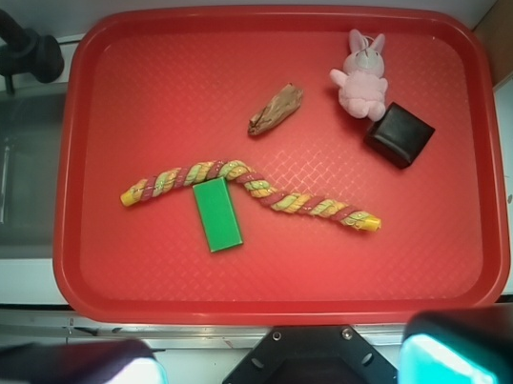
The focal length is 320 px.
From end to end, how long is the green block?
Approximately 2.4 inches.

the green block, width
Approximately 1.1 inches.

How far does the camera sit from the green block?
Approximately 10.5 inches.

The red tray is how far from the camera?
Approximately 10.9 inches.

